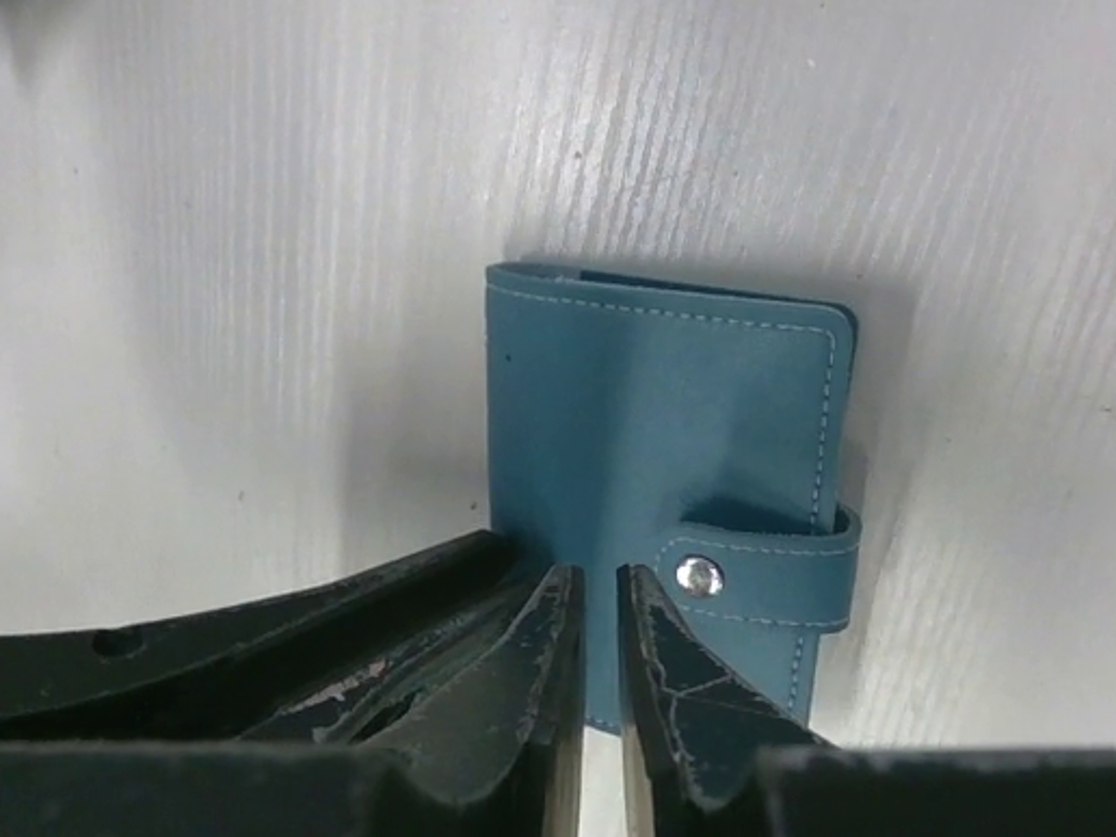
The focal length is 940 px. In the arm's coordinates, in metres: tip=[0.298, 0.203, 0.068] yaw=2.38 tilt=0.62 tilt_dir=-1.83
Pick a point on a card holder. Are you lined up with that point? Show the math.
Card holder: pixel (667, 392)
Going straight down, the gripper lands at: (670, 490)
Error right in the image: about -0.001 m
Error up in the image: about 0.020 m
Image right, in the arm's axes = (cos(yaw), sin(yaw)) = (cos(2.38), sin(2.38)) = (-0.724, 0.690)
Image up, in the arm's axes = (-sin(yaw), cos(yaw)) = (-0.690, -0.724)
Move = error right * image right + error up * image up = -0.001 * (-0.724, 0.690) + 0.020 * (-0.690, -0.724) = (-0.013, -0.015) m
New position = tip + move = (0.298, 0.203) + (-0.013, -0.015) = (0.285, 0.188) m
Distance to move = sqrt((-0.013)^2 + (-0.015)^2) = 0.01985 m
Lined up (within 0.02 m)? 0.01985 < 0.02, so yes
